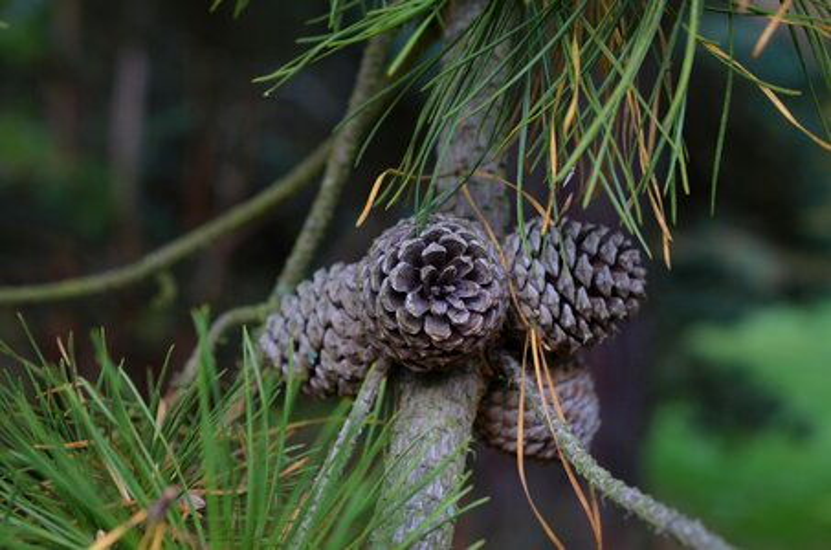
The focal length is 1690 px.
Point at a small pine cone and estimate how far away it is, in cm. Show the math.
Position in the image: (433, 292)
Endpoints: (421, 371), (444, 215)
Apparent size = √((444 − 421)² + (371 − 215)²) = 158 px
True size ≈ 5.5 cm
Distance = focal length × true size ÷ apparent size = 1690 × 5.5 ÷ 158 = 58.8 cm
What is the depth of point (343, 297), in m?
0.632
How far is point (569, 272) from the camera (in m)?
0.621
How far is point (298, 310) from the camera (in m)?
0.656
